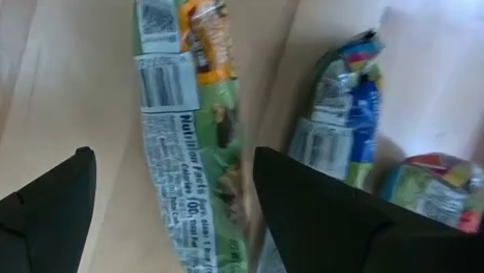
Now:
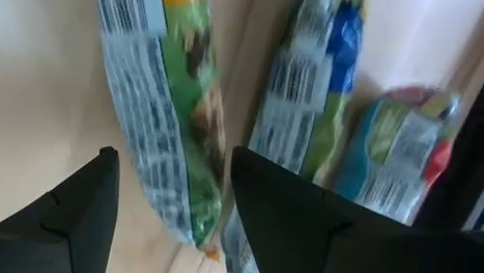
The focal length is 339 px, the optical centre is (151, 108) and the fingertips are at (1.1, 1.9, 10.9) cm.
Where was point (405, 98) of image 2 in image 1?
[427, 164]
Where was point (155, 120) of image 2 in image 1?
[187, 183]
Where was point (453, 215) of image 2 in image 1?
out of view
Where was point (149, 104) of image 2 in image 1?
[181, 168]
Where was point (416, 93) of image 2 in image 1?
[437, 161]
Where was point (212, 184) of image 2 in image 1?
[238, 244]
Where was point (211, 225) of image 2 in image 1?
out of view
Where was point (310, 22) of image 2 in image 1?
[330, 95]
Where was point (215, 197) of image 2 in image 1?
[241, 258]
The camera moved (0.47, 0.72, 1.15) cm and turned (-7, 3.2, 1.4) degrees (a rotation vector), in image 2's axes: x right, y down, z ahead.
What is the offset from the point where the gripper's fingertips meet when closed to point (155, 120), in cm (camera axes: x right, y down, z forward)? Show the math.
Same point in image 1: (187, 183)
Lens distortion: small
Without the rotation = (187, 183) rotated by (7, -3.2, -1.4) degrees = (169, 140)
Disparity in y = 140 - 120 = 20 px
Pixels from centre = 140 - 108 = 32 px
Depth = (focal length × move down - pixels from centre × move ahead) / disparity = (339 × 0.72 - 32 × 1.15) / 20 = (244.08 - 36.8) / 20 = 207.28 / 20 = 10.4 cm
Right of the camera = (x - centre x) × depth / focal length = (155 - 151) × 10.4 / 339 = 0.1 cm
Down from the camera = (y - centre y) × depth / focal length = (120 - 108) × 10.4 / 339 = 0.4 cm
Offset = (right, down, depth) - fingertips = (0.1, 0.4, 10.4) - (1.1, 1.9, 10.9) = (-1.0, -1.5, -0.5) cm
Would closing now pinch that exact spot? maybe
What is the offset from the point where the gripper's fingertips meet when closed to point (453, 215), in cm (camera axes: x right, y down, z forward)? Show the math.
Same point in image 1: out of view, so can't triangulate
Depth by eye ≈ 16.6 cm
Right of the camera ≈ 15.0 cm
Down from the camera ≈ 5.3 cm
Offset = (right, down, depth) - fingertips = (15.0, 5.3, 16.6) - (1.1, 1.9, 10.9) = (13.9, 3.4, 5.7) cm
Would closing now pinch that exact spot? no
